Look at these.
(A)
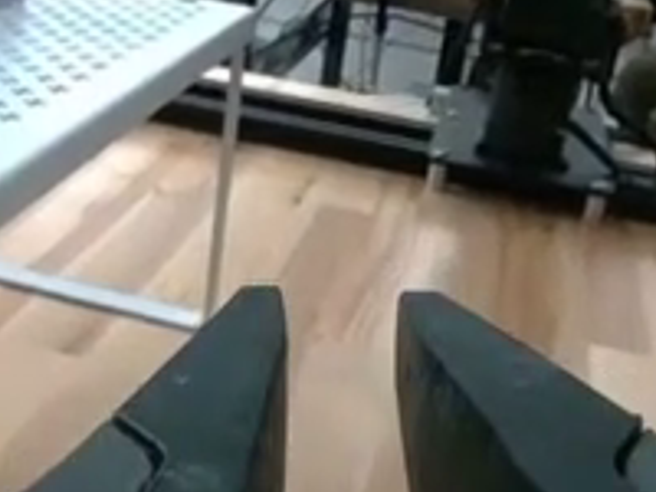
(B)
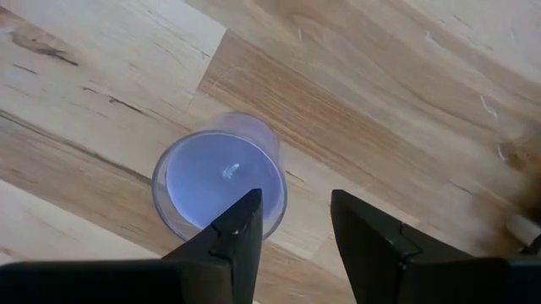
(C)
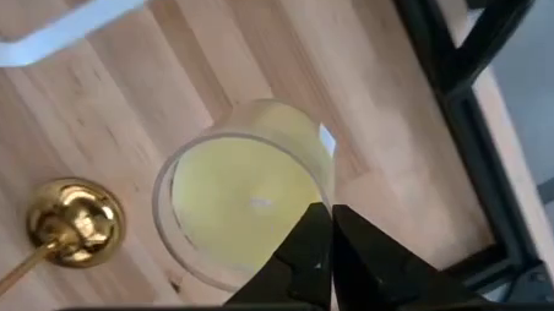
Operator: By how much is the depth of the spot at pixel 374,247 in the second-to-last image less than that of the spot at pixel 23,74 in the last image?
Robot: 0.189 m
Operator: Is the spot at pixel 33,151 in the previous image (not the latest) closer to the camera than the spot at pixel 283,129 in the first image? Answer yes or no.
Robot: Yes
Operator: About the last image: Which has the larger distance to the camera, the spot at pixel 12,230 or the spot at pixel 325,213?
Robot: The spot at pixel 12,230
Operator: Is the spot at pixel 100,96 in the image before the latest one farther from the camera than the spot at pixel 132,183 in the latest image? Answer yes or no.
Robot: No
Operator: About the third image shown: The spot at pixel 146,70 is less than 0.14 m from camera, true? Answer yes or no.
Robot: No
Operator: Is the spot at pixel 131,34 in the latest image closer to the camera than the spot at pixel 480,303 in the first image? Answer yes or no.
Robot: Yes
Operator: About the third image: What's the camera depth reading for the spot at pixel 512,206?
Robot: 0.266 m
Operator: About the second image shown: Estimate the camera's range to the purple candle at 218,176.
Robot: 0.119 m
